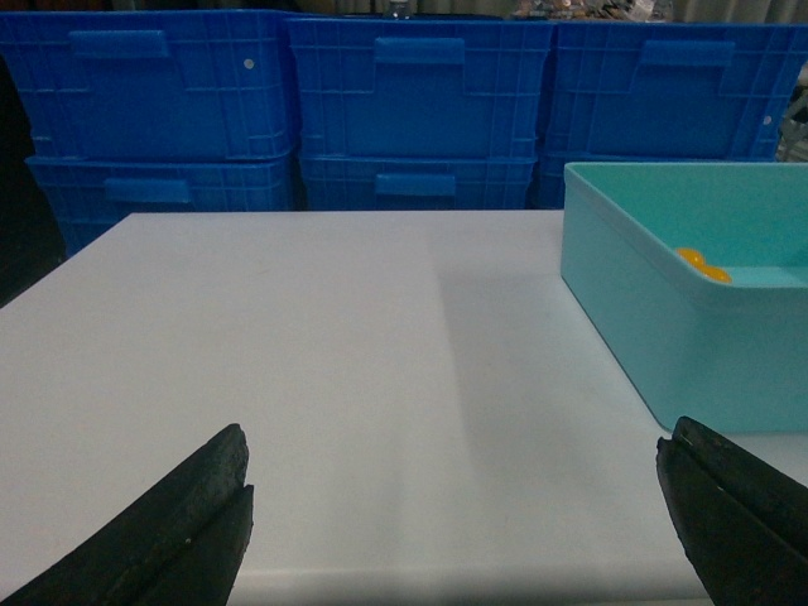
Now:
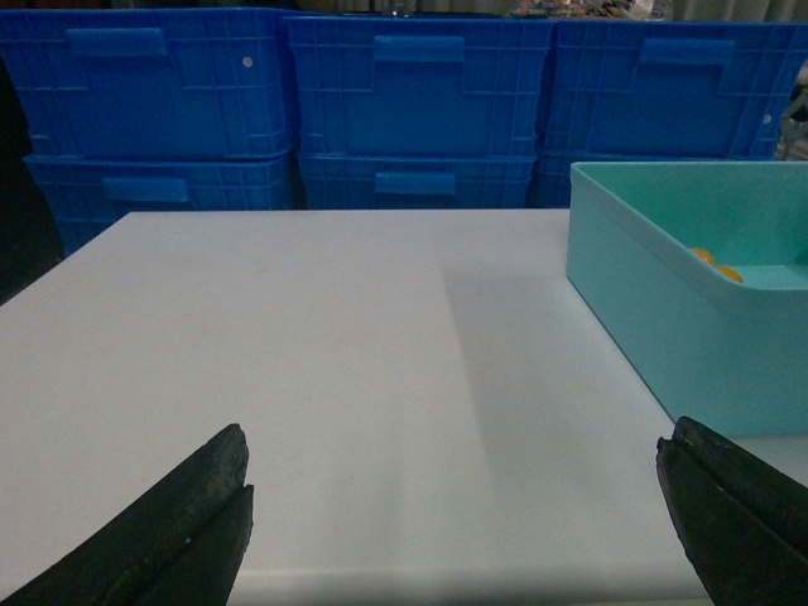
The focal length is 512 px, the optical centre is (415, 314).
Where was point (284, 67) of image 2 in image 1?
[285, 69]
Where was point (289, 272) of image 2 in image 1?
[290, 273]
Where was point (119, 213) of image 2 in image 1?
[120, 215]
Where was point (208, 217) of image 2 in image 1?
[210, 218]
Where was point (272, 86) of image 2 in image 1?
[273, 88]
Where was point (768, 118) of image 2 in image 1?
[768, 119]
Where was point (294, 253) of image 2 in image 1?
[295, 254]
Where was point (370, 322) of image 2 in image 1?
[370, 323]
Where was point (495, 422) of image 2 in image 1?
[494, 423]
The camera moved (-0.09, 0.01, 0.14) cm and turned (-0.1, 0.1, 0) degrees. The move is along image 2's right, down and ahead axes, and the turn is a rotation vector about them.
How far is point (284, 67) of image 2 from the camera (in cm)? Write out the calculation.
In image 1: (285, 69)
Lens distortion: small
Without the rotation = (285, 69) rotated by (0.1, -0.1, 0) degrees = (284, 68)
Shift in y = 68 - 67 = 1 px, too small to triangulate
Depth by eye ≈ 59.3 cm
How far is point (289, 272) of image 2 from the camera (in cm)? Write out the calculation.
In image 1: (290, 273)
Lens distortion: small
Without the rotation = (290, 273) rotated by (0.1, -0.1, 0) degrees = (289, 272)
Shift in x = 289 - 289 = 0 px, too small to triangulate
Depth by eye ≈ 48.6 cm
